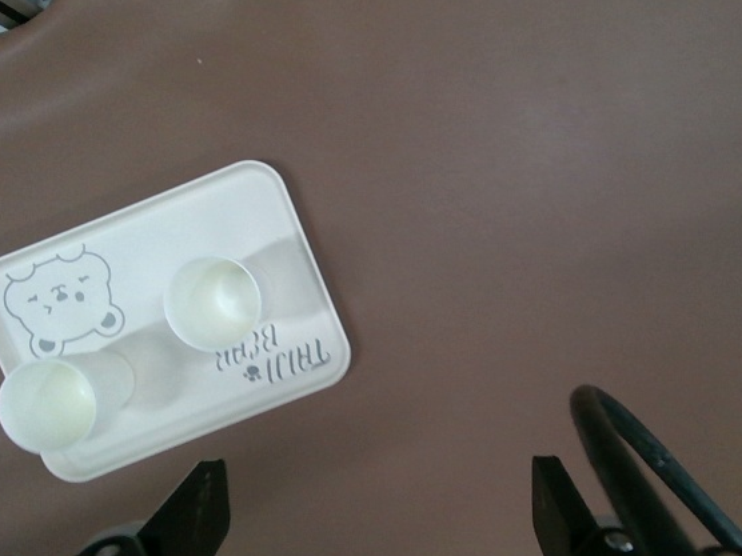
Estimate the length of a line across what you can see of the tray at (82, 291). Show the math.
True size ≈ 22.2 cm
Edges: (116, 212), (205, 434)
Size in pixels = √((205 − 116)² + (434 − 212)²) = 239 px
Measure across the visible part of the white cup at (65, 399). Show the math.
True size ≈ 6.7 cm
Edges: (59, 358), (73, 443)
Size in pixels = √((73 − 59)² + (443 − 358)²) = 86 px
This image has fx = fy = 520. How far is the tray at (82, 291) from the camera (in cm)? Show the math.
Depth = focal length × true size ÷ size in pixels = 520 × 22.2 ÷ 239 = 48.3 cm
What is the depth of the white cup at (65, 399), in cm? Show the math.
Depth = focal length × true size ÷ size in pixels = 520 × 6.7 ÷ 86 = 40.5 cm
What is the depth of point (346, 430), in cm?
48.8
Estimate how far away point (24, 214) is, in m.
0.473
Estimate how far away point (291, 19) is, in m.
0.467
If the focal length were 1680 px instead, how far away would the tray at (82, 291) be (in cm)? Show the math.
Depth = focal length × true size ÷ size in pixels = 1680 × 22.2 ÷ 239 = 156.1 cm
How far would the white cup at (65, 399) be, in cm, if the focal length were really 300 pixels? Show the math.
Depth = focal length × true size ÷ size in pixels = 300 × 6.7 ÷ 86 = 23.4 cm
